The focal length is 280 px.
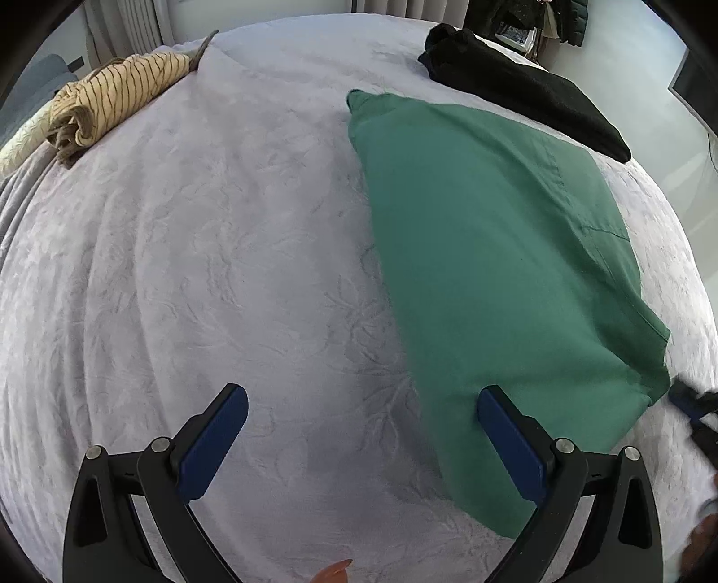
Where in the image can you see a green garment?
(498, 269)

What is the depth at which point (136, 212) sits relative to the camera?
21.6 centimetres

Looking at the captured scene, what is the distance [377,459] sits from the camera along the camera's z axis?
144 millimetres

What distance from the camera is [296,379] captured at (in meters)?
0.157

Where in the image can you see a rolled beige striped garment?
(112, 99)

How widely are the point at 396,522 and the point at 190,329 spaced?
18.4 centimetres

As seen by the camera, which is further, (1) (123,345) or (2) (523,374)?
(1) (123,345)

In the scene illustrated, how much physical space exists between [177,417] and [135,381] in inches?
1.93

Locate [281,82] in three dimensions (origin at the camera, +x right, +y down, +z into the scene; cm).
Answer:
(-12.6, -36.1, 32.8)

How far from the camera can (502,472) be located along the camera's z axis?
9.6 centimetres

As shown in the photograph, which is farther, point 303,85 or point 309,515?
point 303,85

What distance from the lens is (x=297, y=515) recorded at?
12.5 cm

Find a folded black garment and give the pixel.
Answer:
(525, 85)

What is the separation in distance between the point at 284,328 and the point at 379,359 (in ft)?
0.201

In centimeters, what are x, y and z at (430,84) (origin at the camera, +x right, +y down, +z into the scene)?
(11.4, -35.2, 32.4)

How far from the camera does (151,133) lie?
29.6cm

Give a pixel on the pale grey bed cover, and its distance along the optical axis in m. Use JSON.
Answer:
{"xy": [202, 269], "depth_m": 0.184}

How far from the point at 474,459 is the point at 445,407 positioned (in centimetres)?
3.0

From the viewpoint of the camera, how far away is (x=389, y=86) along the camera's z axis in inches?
12.67

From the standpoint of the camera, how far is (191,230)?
0.201m

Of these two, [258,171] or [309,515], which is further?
[258,171]
